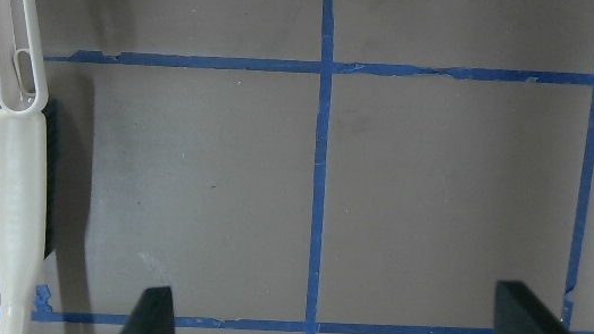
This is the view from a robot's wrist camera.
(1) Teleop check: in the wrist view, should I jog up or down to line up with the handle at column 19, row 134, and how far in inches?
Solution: 0.3in up.
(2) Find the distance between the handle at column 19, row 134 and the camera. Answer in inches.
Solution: 15.9in.
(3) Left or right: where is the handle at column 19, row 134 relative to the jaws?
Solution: Left.
